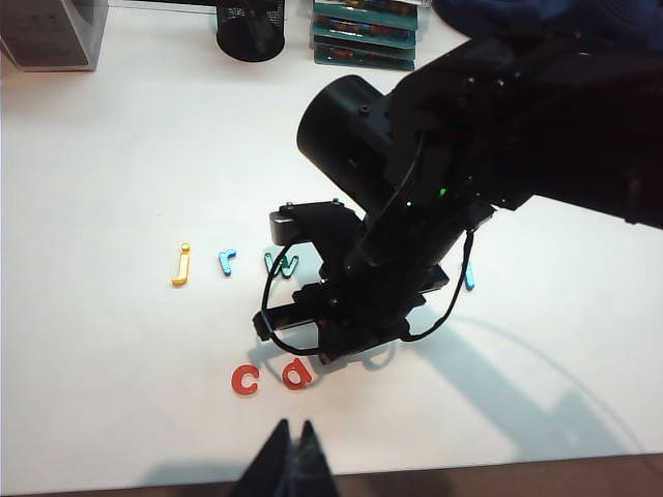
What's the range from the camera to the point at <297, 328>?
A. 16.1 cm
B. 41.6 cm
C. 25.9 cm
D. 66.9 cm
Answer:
B. 41.6 cm
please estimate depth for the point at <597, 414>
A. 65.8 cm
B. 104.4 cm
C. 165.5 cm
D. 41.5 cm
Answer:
D. 41.5 cm
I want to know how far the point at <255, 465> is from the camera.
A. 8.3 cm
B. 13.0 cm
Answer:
A. 8.3 cm
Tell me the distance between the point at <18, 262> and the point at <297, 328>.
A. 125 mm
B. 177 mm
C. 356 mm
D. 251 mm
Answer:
D. 251 mm
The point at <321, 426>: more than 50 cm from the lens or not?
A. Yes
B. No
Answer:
B. No
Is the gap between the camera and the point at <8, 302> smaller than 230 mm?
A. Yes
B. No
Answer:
B. No
